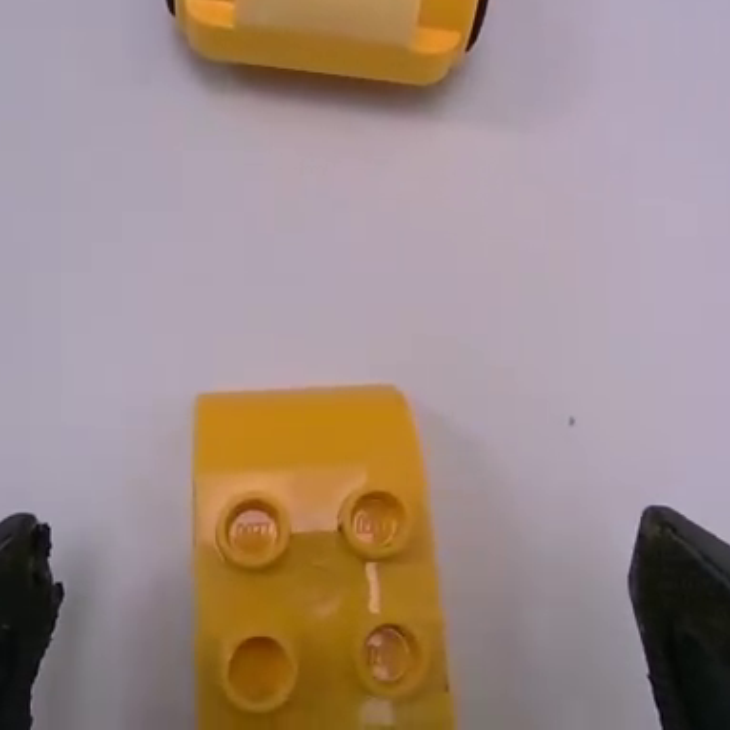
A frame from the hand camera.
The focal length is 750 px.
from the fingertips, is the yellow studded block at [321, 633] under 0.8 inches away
Yes
